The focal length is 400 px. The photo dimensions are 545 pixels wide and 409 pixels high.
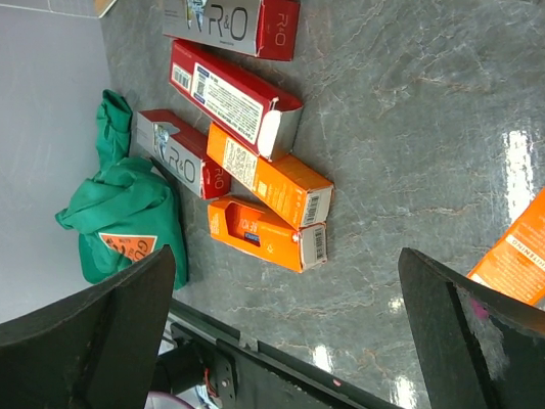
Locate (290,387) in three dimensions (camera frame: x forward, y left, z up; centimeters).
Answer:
(44.3, -2.1, -20.3)

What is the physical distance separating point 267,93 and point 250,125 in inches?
1.27

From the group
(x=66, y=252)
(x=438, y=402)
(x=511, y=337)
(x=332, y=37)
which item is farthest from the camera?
(x=66, y=252)

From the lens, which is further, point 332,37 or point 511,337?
point 332,37

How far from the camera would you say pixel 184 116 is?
21.06 inches

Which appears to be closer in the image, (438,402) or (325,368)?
(438,402)

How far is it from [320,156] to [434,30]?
0.444 feet

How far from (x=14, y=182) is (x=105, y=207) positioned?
27.8 centimetres

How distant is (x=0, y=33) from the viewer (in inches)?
27.41

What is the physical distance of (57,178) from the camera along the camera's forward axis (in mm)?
761

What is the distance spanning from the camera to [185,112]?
531 mm

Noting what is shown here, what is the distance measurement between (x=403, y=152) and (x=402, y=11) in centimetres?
9.4

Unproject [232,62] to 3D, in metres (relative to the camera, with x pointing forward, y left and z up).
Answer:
(0.419, 0.041, 0.149)

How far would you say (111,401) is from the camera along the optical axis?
0.10m

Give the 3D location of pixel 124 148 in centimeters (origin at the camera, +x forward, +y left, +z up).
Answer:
(71.9, 26.2, 9.9)

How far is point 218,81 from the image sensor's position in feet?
1.25

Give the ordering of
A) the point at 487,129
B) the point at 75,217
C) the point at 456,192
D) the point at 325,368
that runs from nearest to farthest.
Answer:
the point at 487,129 < the point at 456,192 < the point at 325,368 < the point at 75,217

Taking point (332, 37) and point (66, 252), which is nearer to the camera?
point (332, 37)

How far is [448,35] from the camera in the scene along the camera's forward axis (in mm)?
238

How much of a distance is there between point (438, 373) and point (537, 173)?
15.7 cm

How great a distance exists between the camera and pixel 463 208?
0.25 m

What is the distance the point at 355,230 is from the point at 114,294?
0.25 m

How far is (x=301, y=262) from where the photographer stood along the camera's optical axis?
0.34 m
